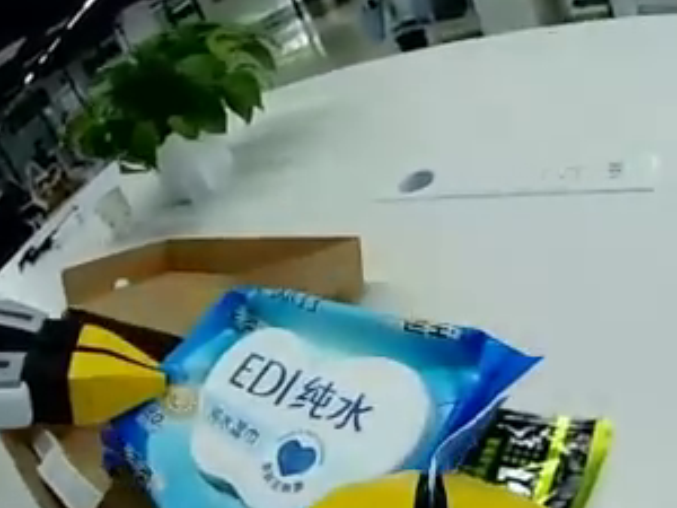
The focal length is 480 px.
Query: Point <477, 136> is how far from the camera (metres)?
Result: 0.545 metres
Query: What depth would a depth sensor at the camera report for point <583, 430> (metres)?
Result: 0.219 metres
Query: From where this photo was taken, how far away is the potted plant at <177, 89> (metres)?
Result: 0.678 metres
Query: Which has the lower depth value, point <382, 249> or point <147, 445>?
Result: point <147, 445>
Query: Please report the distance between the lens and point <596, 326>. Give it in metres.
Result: 0.266 metres
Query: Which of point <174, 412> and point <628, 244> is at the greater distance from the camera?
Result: point <628, 244>
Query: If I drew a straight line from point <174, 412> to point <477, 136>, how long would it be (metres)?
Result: 0.474 metres
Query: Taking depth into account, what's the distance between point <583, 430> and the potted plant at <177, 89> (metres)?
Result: 0.691 metres
